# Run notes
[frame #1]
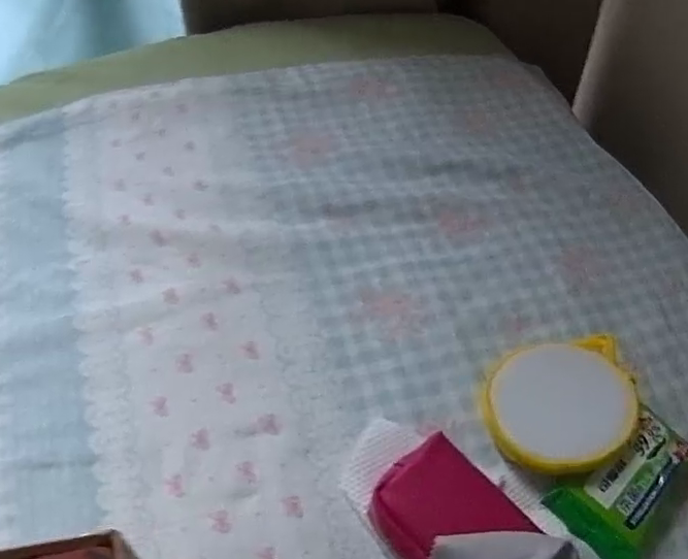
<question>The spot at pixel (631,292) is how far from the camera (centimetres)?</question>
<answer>50.2</answer>
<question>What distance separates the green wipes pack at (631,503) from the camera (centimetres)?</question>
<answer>36.3</answer>
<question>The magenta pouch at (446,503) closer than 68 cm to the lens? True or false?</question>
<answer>True</answer>
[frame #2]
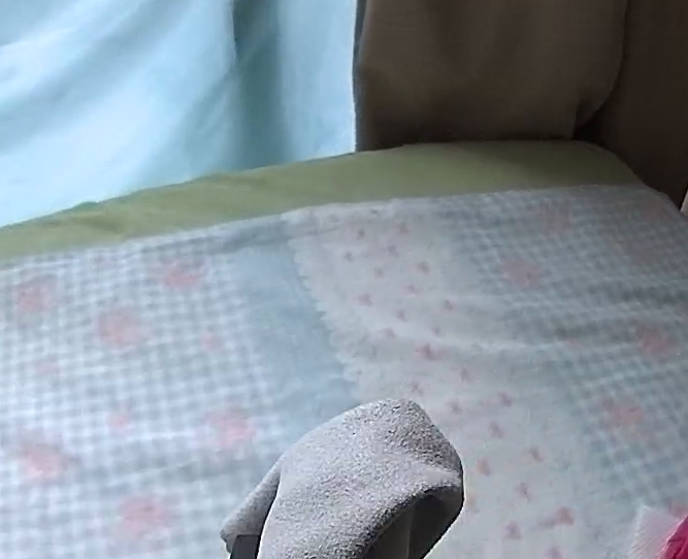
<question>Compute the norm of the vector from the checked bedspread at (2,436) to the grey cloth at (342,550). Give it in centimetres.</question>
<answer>53.6</answer>
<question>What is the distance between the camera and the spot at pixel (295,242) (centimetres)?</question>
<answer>69.5</answer>
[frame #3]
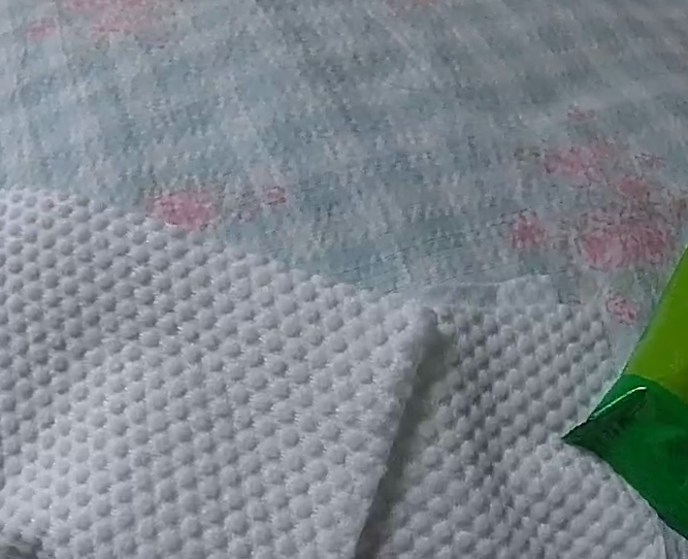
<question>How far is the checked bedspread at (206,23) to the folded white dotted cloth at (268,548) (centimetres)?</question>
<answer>14.5</answer>
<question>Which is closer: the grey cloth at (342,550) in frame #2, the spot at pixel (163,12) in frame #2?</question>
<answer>grey cloth at (342,550) in frame #2</answer>
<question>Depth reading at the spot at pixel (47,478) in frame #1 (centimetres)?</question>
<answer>38.9</answer>
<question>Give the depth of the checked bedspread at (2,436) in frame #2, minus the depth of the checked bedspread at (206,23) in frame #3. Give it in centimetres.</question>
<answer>33.0</answer>
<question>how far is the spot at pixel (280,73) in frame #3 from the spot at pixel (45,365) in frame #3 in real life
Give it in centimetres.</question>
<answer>9.4</answer>
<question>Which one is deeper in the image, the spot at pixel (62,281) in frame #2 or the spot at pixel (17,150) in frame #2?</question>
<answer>spot at pixel (17,150) in frame #2</answer>
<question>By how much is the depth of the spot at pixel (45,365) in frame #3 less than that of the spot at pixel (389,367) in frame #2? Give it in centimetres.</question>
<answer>46.6</answer>
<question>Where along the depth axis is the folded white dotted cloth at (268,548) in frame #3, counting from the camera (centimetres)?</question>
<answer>9.7</answer>
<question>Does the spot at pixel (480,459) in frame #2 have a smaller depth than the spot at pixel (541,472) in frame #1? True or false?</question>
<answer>False</answer>
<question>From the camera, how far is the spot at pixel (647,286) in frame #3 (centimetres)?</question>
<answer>13.0</answer>
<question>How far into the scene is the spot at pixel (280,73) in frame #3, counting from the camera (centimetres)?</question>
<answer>16.0</answer>
